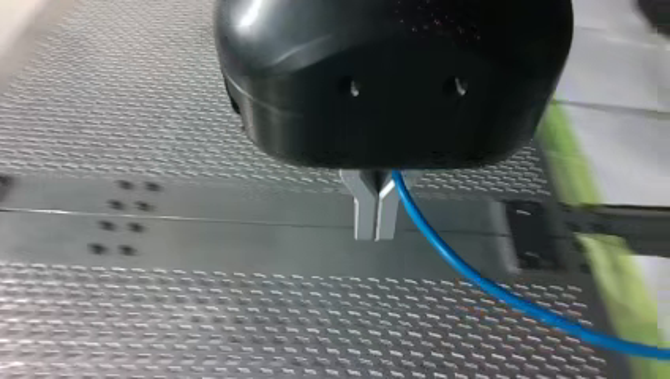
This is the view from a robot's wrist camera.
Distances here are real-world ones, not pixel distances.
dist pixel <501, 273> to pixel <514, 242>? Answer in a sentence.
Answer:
Pixel <501, 273> and pixel <514, 242> are 47 mm apart.
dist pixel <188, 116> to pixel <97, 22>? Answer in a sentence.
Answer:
Pixel <188, 116> and pixel <97, 22> are 288 mm apart.
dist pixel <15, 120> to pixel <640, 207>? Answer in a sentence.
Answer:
Pixel <15, 120> and pixel <640, 207> are 806 mm apart.
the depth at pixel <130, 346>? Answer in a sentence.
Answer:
The z-distance from the camera to pixel <130, 346> is 439 mm.
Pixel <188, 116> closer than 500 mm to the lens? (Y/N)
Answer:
N
